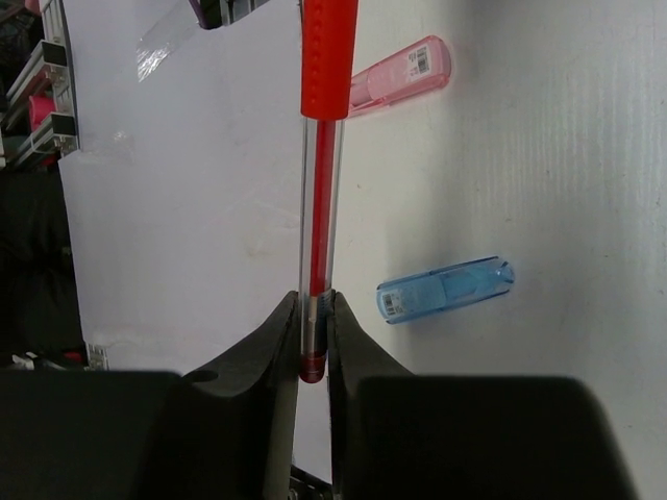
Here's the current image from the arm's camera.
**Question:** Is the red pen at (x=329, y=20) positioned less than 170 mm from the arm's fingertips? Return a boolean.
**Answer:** true

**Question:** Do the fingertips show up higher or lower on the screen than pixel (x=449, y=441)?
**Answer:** higher

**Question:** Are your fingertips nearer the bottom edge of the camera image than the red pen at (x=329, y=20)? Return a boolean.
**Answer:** true

